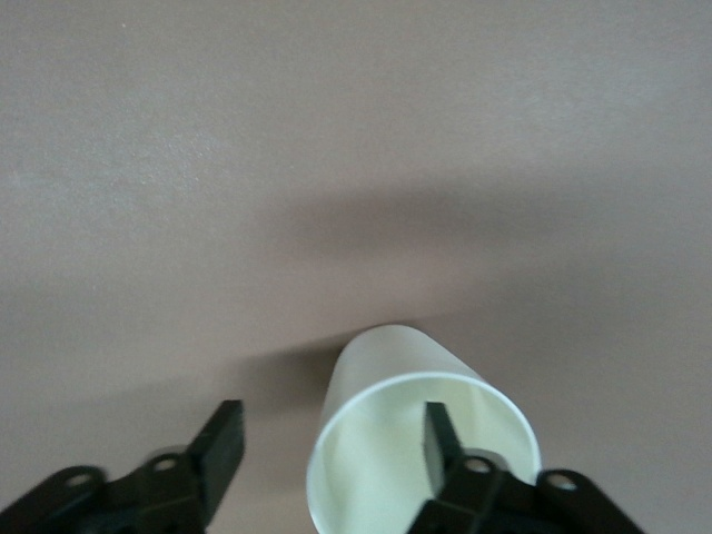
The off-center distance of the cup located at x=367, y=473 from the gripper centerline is 1.4 centimeters right.
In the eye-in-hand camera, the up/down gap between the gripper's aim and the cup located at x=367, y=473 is 2.7 centimeters down.
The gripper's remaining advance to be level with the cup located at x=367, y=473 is 2.0 centimeters.
